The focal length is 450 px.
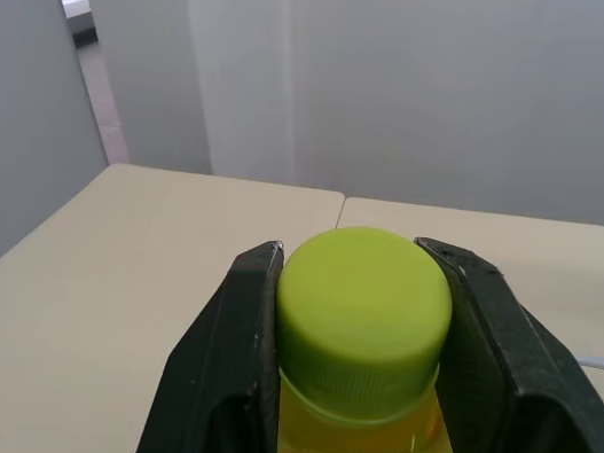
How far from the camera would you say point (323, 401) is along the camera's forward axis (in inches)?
3.06

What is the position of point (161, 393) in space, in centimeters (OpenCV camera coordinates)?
(-1.9, 2.2, 6.2)

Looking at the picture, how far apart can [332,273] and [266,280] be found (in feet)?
0.040

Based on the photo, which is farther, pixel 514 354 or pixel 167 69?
pixel 167 69

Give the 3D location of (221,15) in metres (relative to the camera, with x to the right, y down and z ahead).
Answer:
(-0.135, -0.356, 0.749)

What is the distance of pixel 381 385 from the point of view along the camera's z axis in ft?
0.236

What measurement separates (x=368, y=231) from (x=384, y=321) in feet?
0.069

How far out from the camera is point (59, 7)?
0.744m

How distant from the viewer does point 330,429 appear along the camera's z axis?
8.3 cm

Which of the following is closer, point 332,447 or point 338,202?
point 332,447

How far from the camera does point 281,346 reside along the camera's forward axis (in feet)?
0.258

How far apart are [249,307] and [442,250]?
38mm

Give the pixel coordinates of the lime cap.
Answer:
(366,318)

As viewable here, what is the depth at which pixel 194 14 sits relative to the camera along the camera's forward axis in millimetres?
686

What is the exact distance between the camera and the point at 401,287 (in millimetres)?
77

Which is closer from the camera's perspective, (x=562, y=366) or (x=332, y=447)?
(x=562, y=366)

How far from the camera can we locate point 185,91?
755 mm

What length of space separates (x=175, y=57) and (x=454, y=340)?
754 mm
